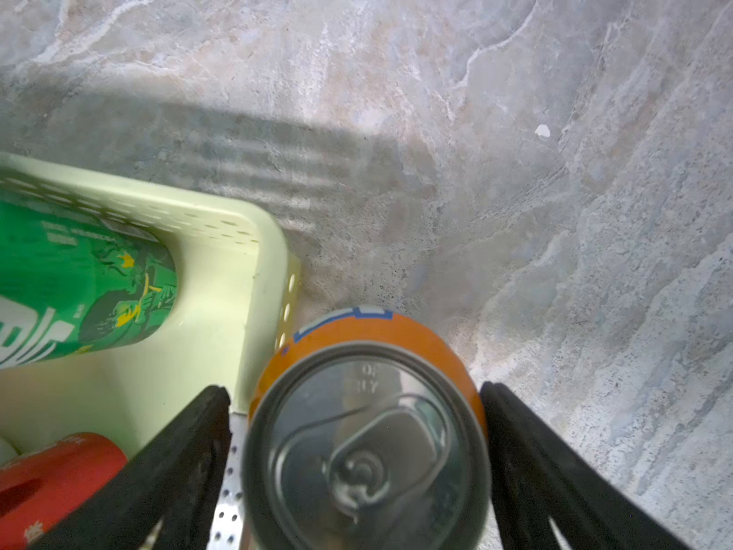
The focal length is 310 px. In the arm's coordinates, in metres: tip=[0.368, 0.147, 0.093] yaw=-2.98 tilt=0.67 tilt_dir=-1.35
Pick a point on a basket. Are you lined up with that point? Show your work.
Basket: at (117, 392)
Where the gripper would land if lowered vertically: (355, 400)
Error right in the picture ~ -0.139 m
Error up in the picture ~ 0.001 m
Picture right, in the arm's axes = (cos(yaw), sin(yaw)) = (cos(-2.98), sin(-2.98)) = (-0.987, -0.161)
Picture up, in the arm's axes = (-sin(yaw), cos(yaw)) = (0.161, -0.987)
Move = error right * picture right + error up * picture up = -0.139 * (-0.987, -0.161) + 0.001 * (0.161, -0.987) = (0.137, 0.021) m
Goal = tip + move = (0.368, 0.147) + (0.137, 0.021) = (0.505, 0.168) m
Distance to move = sqrt(0.137**2 + 0.021**2) = 0.139 m
Lined up (within 0.02 m)? 0.139 >= 0.02, so no
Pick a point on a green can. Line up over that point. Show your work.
Green can: at (25, 283)
Where the gripper would land if lowered vertically: (355, 400)
Error right in the picture ~ -0.112 m
Error up in the picture ~ 0.047 m
Picture right, in the arm's axes = (cos(yaw), sin(yaw)) = (cos(-2.98), sin(-2.98)) = (-0.987, -0.161)
Picture up, in the arm's axes = (-sin(yaw), cos(yaw)) = (0.161, -0.987)
Move = error right * picture right + error up * picture up = -0.112 * (-0.987, -0.161) + 0.047 * (0.161, -0.987) = (0.118, -0.028) m
Goal = tip + move = (0.368, 0.147) + (0.118, -0.028) = (0.486, 0.119) m
Distance to move = sqrt(0.118**2 + (-0.028)**2) = 0.121 m
Lined up before moving (within 0.02 m)? 0.121 >= 0.02, so no
